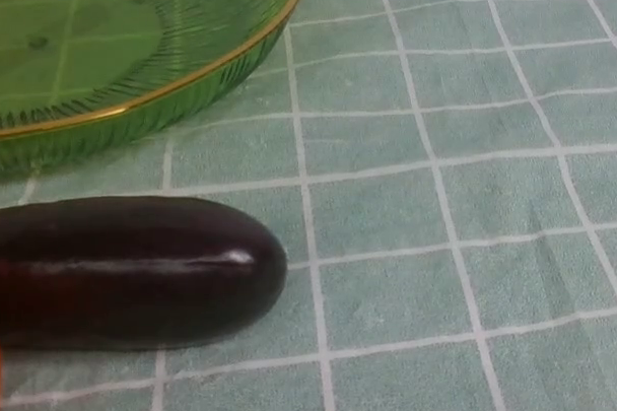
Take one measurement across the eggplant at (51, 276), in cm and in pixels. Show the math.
Physical span: about 4.4 cm
Endpoints: (51, 202), (51, 350)
Span in pixels = 350 - 202 = 148 px
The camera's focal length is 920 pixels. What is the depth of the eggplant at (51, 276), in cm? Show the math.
Depth = focal length * physical span / span in pixels = 920 * 4.4 / 148 = 27.4 cm
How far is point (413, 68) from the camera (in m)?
0.398
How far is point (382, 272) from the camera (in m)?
0.306
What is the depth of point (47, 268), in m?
0.259
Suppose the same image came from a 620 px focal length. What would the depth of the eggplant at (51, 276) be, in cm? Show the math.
Depth = focal length * physical span / span in pixels = 620 * 4.4 / 148 = 18.4 cm
